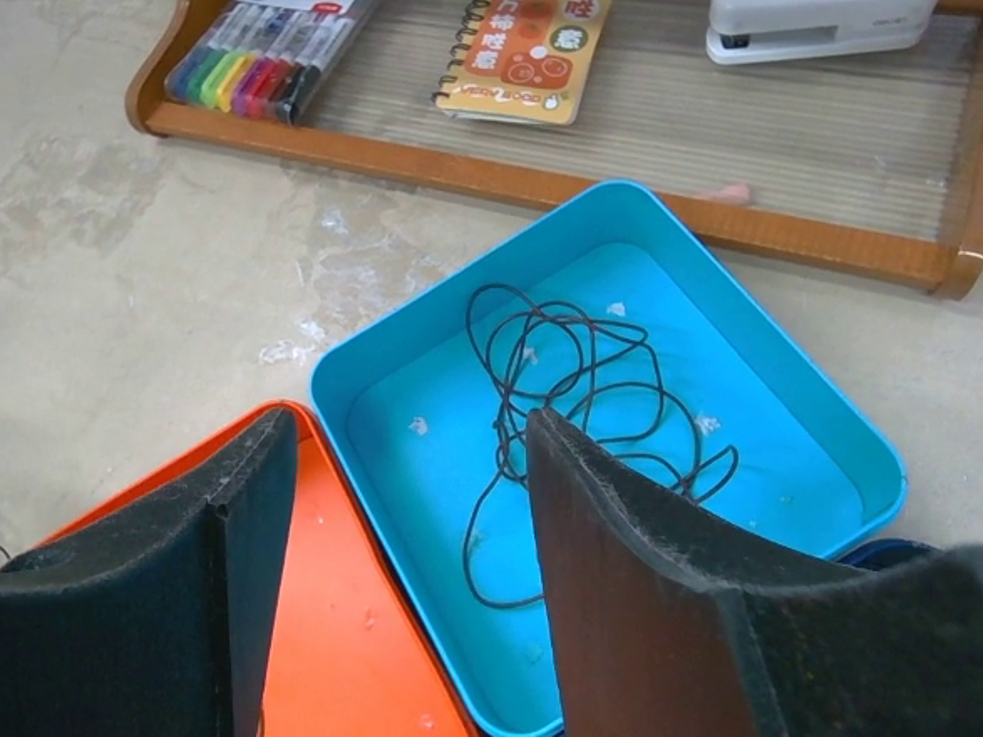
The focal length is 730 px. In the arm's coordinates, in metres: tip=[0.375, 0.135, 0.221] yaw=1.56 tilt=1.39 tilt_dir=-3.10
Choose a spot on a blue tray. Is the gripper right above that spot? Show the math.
Blue tray: at (401, 389)
Going straight down, the gripper lands at: (533, 589)
Offset right in the picture ≈ -0.061 m
Offset up in the picture ≈ 0.103 m
Picture right, in the arm's axes = (cos(yaw), sin(yaw)) = (cos(1.56), sin(1.56)) = (0.011, 1.000)
Picture up, in the arm's axes = (-sin(yaw), cos(yaw)) = (-1.000, 0.011)
Move = offset right × picture right + offset up × picture up = -0.061 × (0.011, 1.000) + 0.103 × (-1.000, 0.011) = (-0.104, -0.060) m
Target = tip + move = (0.375, 0.135) + (-0.104, -0.060) = (0.271, 0.075) m
Length of the move = √((-0.104)² + (-0.060)²) = 0.120 m
Lined up (within 0.02 m)? 0.120 ≥ 0.02, so no
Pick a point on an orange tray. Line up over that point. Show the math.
Orange tray: at (357, 679)
Going straight down, the gripper lands at: (533, 589)
Offset right in the picture ≈ -0.082 m
Offset up in the picture ≈ -0.036 m
Picture right, in the arm's axes = (cos(yaw), sin(yaw)) = (cos(1.56), sin(1.56)) = (0.011, 1.000)
Picture up, in the arm's axes = (-sin(yaw), cos(yaw)) = (-1.000, 0.011)
Move = offset right × picture right + offset up × picture up = -0.082 × (0.011, 1.000) + (-0.036) × (-1.000, 0.011) = (0.035, -0.082) m
Target = tip + move = (0.375, 0.135) + (0.035, -0.082) = (0.410, 0.053) m
Length of the move = √(0.035² + (-0.082)²) = 0.089 m
Lined up before moving (within 0.02 m)? 0.089 ≥ 0.02, so no
